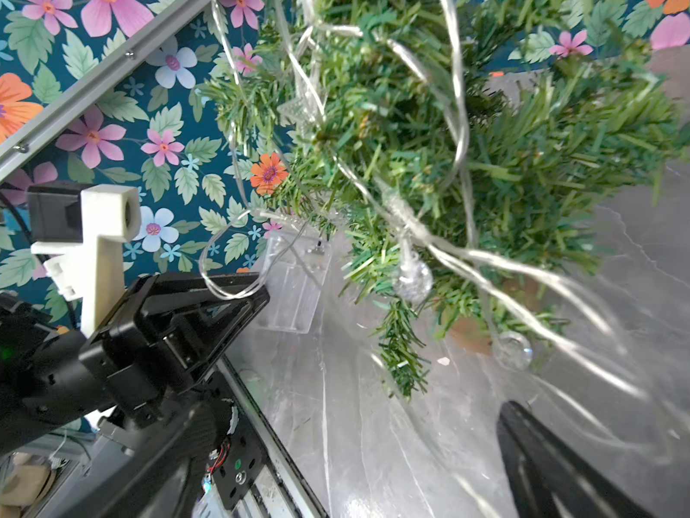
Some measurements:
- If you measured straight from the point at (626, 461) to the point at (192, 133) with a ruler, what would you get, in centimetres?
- Approx. 75.6 centimetres.
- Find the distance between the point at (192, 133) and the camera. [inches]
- Approx. 23.6 inches.
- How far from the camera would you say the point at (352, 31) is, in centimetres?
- Approx. 9.4 centimetres.
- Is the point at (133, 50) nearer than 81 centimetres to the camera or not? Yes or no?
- Yes.
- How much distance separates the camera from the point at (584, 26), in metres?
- Approx. 0.434 metres.
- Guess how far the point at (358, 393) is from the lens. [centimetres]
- Approx. 36.2 centimetres.
